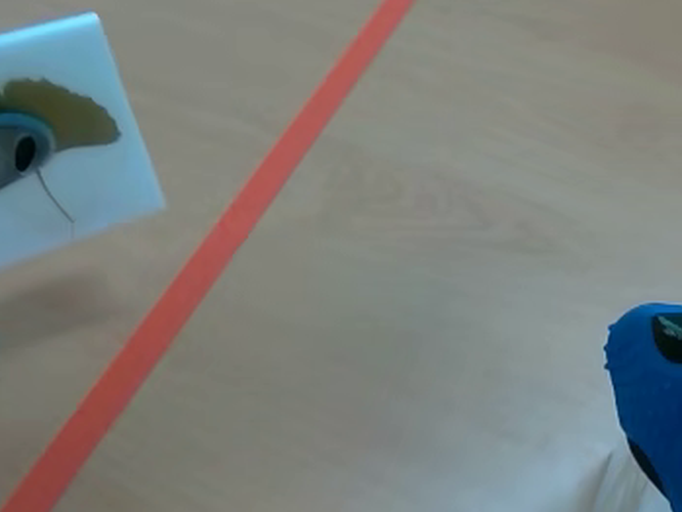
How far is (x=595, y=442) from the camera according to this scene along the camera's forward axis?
342 mm

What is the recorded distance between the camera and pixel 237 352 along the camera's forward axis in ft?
1.238

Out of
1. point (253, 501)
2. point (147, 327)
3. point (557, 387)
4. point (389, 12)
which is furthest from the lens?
point (389, 12)

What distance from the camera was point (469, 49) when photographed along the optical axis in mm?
523

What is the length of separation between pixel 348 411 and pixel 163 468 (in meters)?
0.088

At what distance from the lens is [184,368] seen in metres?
0.372

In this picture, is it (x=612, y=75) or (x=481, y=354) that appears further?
(x=612, y=75)

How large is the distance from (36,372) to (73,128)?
127 millimetres

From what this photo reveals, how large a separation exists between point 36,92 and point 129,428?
152mm

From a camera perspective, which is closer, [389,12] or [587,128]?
[587,128]

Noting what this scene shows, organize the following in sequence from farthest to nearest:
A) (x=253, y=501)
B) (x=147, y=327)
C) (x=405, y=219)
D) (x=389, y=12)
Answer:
(x=389, y=12), (x=405, y=219), (x=147, y=327), (x=253, y=501)

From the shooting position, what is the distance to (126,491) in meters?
0.334

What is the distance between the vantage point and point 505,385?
0.362 meters

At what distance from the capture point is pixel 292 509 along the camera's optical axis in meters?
0.326

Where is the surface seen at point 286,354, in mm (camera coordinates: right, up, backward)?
(-27, -49, -376)

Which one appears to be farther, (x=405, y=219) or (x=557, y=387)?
(x=405, y=219)

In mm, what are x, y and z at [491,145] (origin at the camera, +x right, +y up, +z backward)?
(91, 66, -464)

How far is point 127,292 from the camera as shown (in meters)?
0.403

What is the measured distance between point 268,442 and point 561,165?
0.239 metres

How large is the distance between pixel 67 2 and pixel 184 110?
0.155 m

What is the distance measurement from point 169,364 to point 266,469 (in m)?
0.075

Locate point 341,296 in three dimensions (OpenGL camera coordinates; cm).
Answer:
(0.0, -2.1, -39.7)

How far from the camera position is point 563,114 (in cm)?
48.1
